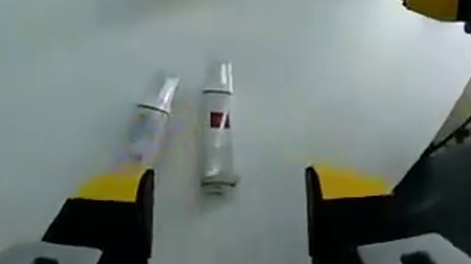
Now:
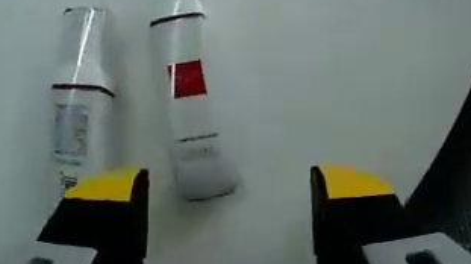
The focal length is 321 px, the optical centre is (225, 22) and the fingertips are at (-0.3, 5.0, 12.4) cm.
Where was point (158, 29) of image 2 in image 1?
[207, 95]
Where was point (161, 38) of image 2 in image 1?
[209, 100]
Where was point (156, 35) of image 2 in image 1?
[206, 98]
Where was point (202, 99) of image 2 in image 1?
[229, 130]
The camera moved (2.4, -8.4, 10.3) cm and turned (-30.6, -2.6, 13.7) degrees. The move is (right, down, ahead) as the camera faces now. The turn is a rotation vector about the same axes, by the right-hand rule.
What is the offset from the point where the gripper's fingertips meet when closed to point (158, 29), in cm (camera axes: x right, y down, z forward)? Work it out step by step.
Same point in image 1: (207, 95)
Lens distortion: small
Without the rotation = (207, 95) rotated by (30.6, 2.6, -13.7) degrees = (219, -79)
Parallax in y = -79 - 29 = -108 px
Pixels from centre = -79 - 22 = -101 px
Depth = (focal length · move down - pixels from centre · move ahead) / parallax = (321 · (-8.4) - (-101) · 10.3) / (-108) = (-2696.4 - (-1040.3)) / (-108) = -1656.1 / (-108) = 15.3 cm
Right of the camera = (x - centre x) · depth / focal length = (158 - 225) · 15.3 / 321 = -3.2 cm
Down from the camera = (y - centre y) · depth / focal length = (29 - 22) · 15.3 / 321 = 0.3 cm
From the fingertips = (right, down, depth) - fingertips = (-3.2, 0.3, 15.3) - (-0.3, 5.0, 12.4) = (-2.9, -4.7, 2.9) cm
Would the fingertips close on that exact spot? no
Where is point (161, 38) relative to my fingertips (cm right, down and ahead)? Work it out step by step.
Same point in image 1: (209, 100)
Lens distortion: small
Without the rotation = (209, 100) rotated by (30.6, 2.6, -13.7) degrees = (222, -74)
Parallax in y = -74 - 38 = -112 px
Pixels from centre = -74 - 22 = -96 px
Depth = (focal length · move down - pixels from centre · move ahead) / parallax = (321 · (-8.4) - (-96) · 10.3) / (-112) = (-2696.4 - (-988.8)) / (-112) = -1707.6 / (-112) = 15.2 cm
Right of the camera = (x - centre x) · depth / focal length = (161 - 225) · 15.2 / 321 = -3.0 cm
Down from the camera = (y - centre y) · depth / focal length = (38 - 22) · 15.2 / 321 = 0.8 cm
From the fingertips = (right, down, depth) - fingertips = (-3.0, 0.8, 15.2) - (-0.3, 5.0, 12.4) = (-2.7, -4.2, 2.8) cm
Would the fingertips close on that exact spot? no
